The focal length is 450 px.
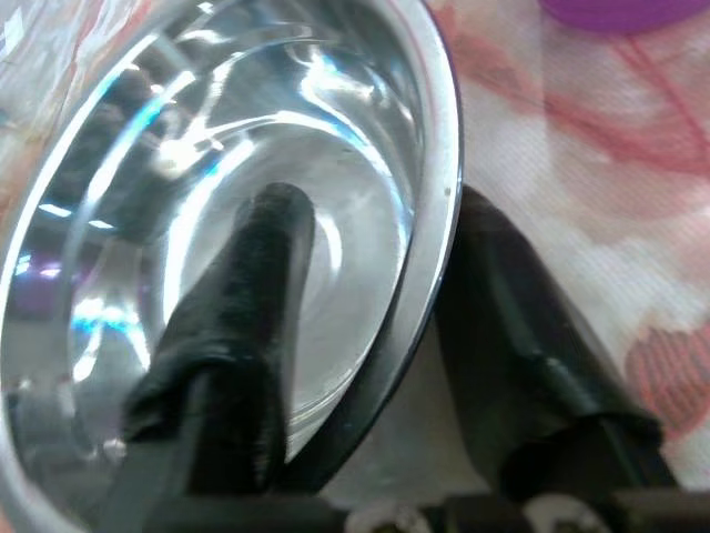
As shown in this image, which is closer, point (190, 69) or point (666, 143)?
point (666, 143)

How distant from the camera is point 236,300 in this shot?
2.39 inches

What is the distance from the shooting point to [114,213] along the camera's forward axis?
0.532 ft

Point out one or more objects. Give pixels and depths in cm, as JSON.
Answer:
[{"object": "bowl", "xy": [168, 167], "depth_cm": 16.1}]

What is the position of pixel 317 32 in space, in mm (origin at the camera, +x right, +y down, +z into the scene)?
(-10, -62, 121)

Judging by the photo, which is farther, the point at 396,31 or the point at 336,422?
the point at 396,31

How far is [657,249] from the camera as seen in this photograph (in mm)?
85

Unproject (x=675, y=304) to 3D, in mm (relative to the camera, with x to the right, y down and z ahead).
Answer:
(59, 8, 82)

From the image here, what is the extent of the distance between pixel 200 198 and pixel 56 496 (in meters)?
0.099

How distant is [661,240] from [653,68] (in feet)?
0.131

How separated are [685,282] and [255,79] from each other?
126 millimetres

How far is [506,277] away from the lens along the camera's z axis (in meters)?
0.077

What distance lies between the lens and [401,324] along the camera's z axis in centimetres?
6.3

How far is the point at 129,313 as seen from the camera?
0.520 ft

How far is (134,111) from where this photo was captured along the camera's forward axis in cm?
15.5

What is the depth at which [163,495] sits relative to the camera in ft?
0.182

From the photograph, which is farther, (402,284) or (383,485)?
(383,485)

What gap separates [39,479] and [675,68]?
0.560 ft
